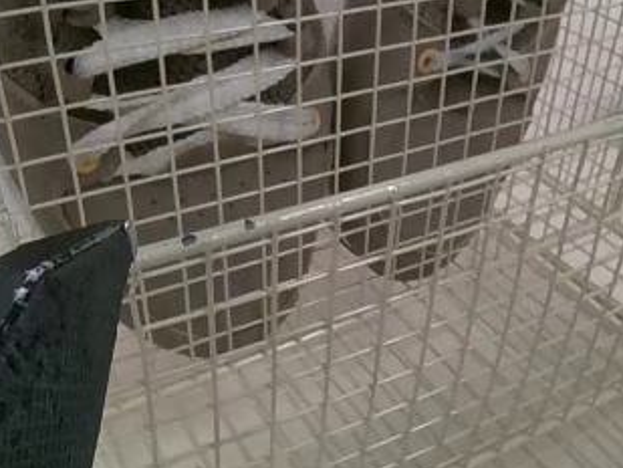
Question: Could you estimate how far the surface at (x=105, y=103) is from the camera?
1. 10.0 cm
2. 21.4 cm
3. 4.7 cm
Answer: 2

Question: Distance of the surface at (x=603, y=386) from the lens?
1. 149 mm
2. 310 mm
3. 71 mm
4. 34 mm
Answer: 2

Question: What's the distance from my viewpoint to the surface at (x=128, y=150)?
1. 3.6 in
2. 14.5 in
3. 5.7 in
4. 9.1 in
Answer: 4

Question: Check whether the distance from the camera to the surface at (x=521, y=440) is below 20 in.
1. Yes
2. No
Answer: 1

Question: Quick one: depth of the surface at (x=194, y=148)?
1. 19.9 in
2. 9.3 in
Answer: 2

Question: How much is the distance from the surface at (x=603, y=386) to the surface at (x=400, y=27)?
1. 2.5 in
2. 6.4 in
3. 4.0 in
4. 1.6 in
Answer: 2

